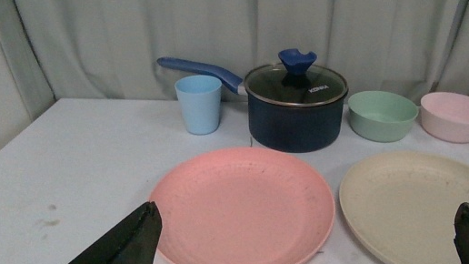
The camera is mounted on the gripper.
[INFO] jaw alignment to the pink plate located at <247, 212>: Left: 0.033m, then down: 0.252m
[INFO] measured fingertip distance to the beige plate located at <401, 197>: 0.427m
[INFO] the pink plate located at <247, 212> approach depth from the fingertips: 0.268m
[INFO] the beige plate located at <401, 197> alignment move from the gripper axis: Right: 0.172m, then down: 0.253m
